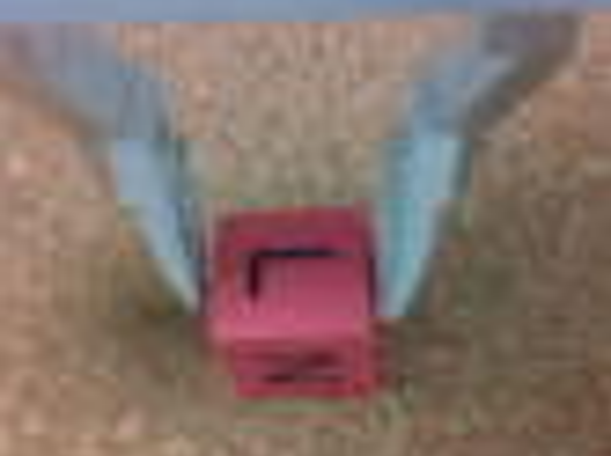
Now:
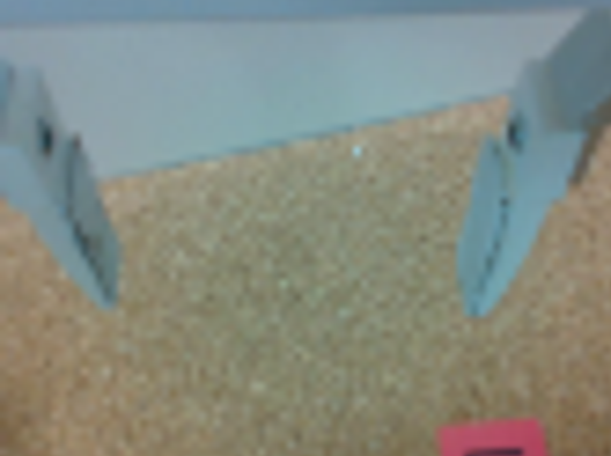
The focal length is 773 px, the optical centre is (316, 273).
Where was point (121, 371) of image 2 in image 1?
out of view
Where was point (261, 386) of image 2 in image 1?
[23, 165]
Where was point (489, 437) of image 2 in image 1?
[290, 231]
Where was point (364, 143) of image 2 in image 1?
out of view
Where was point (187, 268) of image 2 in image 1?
out of view
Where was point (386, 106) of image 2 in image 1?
out of view
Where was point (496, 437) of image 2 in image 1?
[301, 232]
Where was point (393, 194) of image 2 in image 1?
out of view
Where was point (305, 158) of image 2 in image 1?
out of view
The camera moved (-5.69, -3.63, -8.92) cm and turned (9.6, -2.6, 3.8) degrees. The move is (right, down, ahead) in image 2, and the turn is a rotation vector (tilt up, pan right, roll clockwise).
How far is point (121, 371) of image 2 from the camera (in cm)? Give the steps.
In image 1: out of view, so can't triangulate
Depth by eye ≈ 35.9 cm
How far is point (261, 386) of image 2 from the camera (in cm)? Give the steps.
In image 1: (23, 165)
Lens distortion: small
With the camera's turn undone = (23, 165) rotated by (-9.6, 2.6, -3.8) degrees = (62, 314)
Shift in x = 62 - 261 = -199 px
Pixels from centre = 62 - 316 = -254 px
Depth = (focal length · move right - pixels from centre · move ahead) / shift = (773 · (-5.69) - (-254) · (-8.92)) / (-199) = (-4398.37 - 2265.68) / (-199) = -6664.05 / (-199) = 33.5 cm
